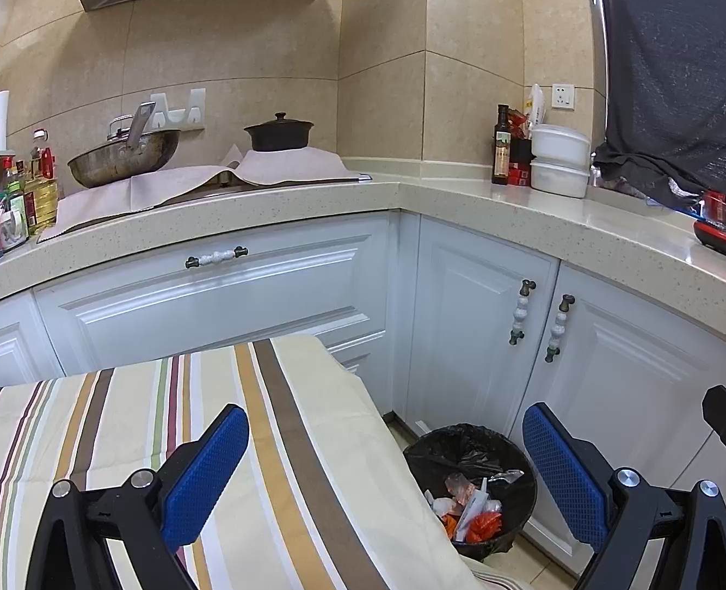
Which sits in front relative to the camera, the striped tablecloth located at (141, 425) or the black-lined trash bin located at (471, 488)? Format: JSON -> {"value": "striped tablecloth"}
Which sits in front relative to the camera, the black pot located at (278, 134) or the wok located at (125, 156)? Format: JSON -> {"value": "wok"}
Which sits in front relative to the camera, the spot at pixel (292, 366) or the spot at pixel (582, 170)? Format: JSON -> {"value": "spot at pixel (292, 366)"}
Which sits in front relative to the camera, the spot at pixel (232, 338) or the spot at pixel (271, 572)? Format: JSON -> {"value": "spot at pixel (271, 572)"}
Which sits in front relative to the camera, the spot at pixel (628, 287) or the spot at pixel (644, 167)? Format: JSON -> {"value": "spot at pixel (628, 287)"}
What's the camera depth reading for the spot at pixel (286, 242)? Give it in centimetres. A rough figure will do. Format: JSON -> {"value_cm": 64}
